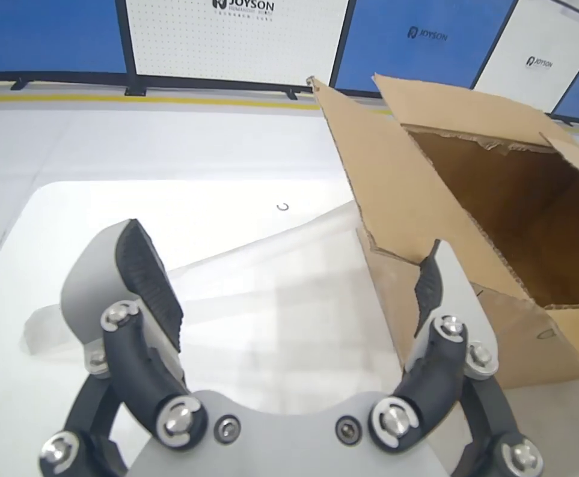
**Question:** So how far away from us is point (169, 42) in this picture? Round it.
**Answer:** 182 cm.

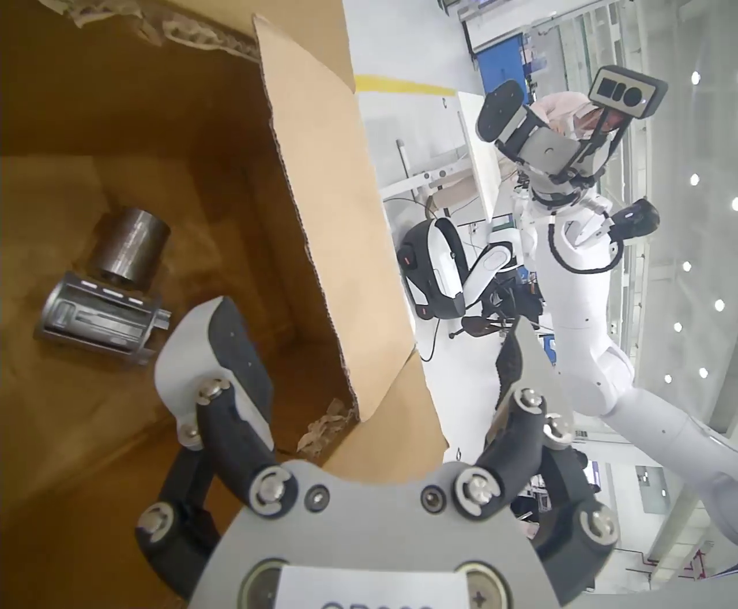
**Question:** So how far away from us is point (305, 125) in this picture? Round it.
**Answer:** 16 cm.

